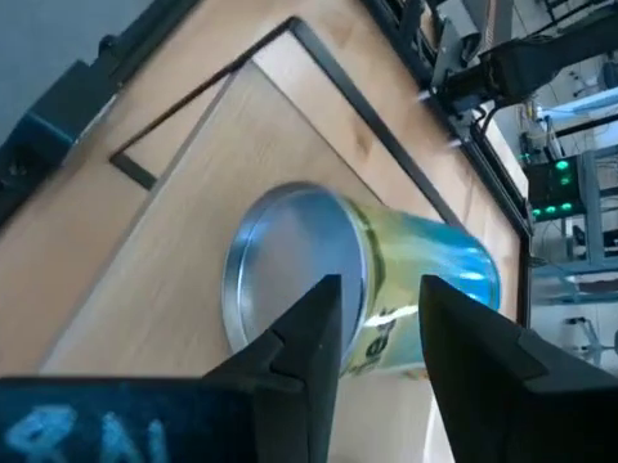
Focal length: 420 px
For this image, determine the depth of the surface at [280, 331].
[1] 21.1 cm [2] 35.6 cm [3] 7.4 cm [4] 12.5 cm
[3] 7.4 cm
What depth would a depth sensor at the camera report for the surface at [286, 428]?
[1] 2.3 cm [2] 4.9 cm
[2] 4.9 cm
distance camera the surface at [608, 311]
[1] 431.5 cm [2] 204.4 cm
[1] 431.5 cm
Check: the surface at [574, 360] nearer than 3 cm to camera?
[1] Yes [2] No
[2] No
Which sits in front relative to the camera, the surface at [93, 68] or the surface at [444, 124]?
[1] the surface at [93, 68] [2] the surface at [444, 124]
[1] the surface at [93, 68]
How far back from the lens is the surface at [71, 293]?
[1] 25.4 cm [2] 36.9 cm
[1] 25.4 cm
